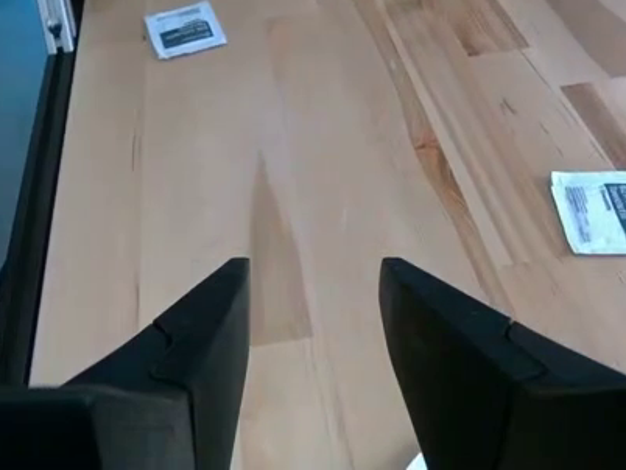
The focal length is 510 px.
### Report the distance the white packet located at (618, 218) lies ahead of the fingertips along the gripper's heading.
That'd be 0.137 meters.

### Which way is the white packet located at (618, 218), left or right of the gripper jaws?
That's right.

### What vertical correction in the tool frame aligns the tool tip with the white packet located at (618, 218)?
You'd move 0.047 meters down.

